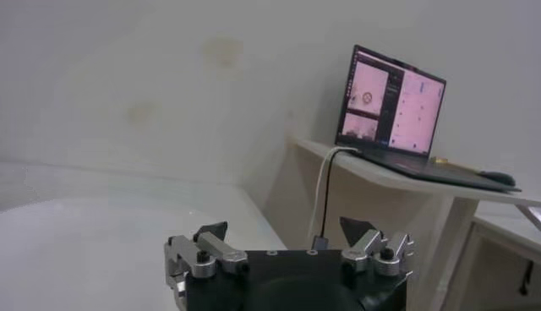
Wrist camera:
(1) Work out how far the laptop at (390, 106) is from pixel (374, 209).
Solution: About 370mm apart.
(2) From pixel (61, 108), how far is pixel (235, 209)?
Solution: Roughly 427mm.
(3) Guess how far pixel (46, 113) is from the lens.
Solution: It's 577mm away.
(4) Pick the nearer of pixel (42, 220) and the laptop at (390, 106).
Solution: Pixel (42, 220) is the nearer one.
